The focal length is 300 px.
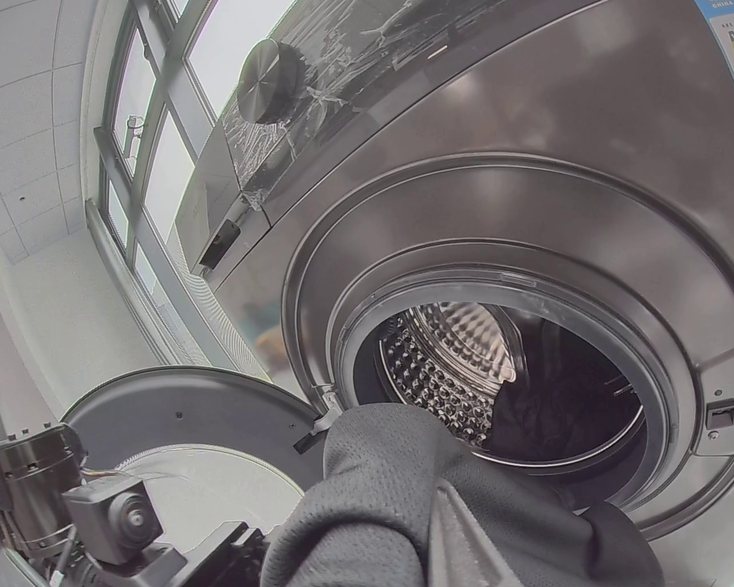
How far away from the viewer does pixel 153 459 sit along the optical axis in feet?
0.883

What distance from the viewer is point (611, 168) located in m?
0.106

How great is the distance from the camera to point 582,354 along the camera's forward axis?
417 millimetres

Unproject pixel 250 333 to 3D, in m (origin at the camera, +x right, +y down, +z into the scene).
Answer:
(-0.156, 0.051, 0.387)

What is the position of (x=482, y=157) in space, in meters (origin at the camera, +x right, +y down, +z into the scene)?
(0.058, -0.072, 0.140)

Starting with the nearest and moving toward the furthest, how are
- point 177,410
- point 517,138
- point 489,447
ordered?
point 517,138, point 177,410, point 489,447

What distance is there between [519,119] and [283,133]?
0.501ft

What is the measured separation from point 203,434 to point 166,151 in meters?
2.076

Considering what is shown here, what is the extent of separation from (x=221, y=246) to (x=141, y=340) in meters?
3.792

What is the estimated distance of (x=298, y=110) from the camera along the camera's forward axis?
0.181 meters

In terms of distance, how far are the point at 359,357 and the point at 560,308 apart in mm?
198

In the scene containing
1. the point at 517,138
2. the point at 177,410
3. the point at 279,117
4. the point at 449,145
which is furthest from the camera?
the point at 177,410

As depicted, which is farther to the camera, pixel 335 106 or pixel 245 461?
pixel 245 461

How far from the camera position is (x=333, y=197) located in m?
0.207

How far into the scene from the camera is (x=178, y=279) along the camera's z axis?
2.351 m

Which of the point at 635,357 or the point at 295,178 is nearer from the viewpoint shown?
the point at 635,357

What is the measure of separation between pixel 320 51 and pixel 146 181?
2.638 meters

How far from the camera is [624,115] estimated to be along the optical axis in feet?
0.300

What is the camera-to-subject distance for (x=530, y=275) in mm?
158

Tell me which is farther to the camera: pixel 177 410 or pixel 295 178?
pixel 177 410

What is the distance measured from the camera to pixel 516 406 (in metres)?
0.446

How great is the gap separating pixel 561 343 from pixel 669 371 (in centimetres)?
33.4

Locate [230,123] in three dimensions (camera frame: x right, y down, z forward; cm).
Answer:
(-12.3, -15.0, 23.7)
